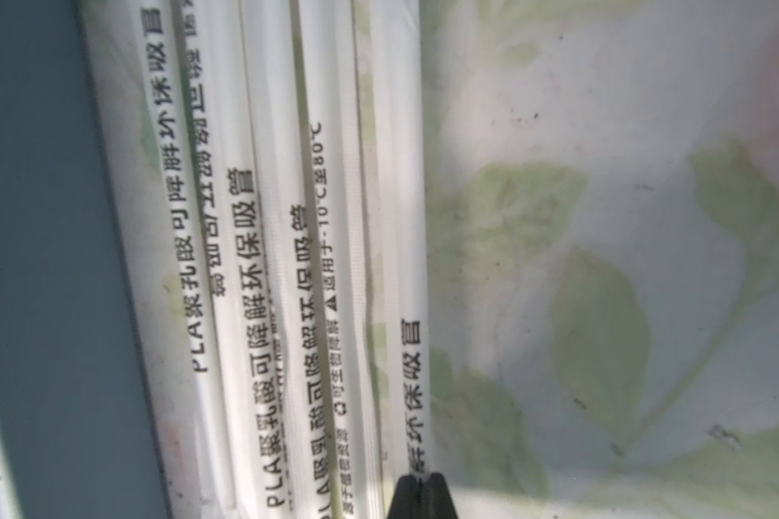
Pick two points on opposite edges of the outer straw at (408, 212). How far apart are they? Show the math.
Real size ≈ 1.1 cm
Opposite edges: (382, 213), (424, 212)
Apparent size = √((424 − 382)² + (213 − 212)²) = 42 px
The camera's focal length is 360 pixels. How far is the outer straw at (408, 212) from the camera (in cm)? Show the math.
Distance = focal length × real size ÷ apparent size = 360 × 1.1 ÷ 42 = 9.4 cm
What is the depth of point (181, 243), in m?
0.10
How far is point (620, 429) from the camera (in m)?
0.10
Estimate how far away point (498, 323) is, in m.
0.10
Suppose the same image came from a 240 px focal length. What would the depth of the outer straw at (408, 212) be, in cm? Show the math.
Distance = focal length × real size ÷ apparent size = 240 × 1.1 ÷ 42 = 6.3 cm
